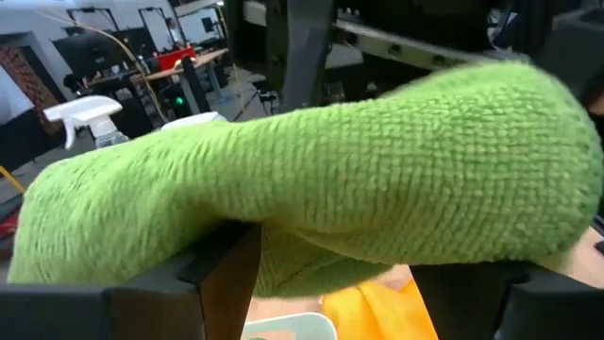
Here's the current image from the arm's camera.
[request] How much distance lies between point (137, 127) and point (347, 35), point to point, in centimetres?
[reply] Just about 448.5 cm.
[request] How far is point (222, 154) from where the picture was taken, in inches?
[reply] 2.6 in.
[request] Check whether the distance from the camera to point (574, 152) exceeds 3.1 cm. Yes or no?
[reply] yes
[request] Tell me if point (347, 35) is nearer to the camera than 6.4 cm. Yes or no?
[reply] no
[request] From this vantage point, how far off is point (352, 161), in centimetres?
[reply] 6.2 cm.
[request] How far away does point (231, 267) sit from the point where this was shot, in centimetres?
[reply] I'd say 7.5 cm.
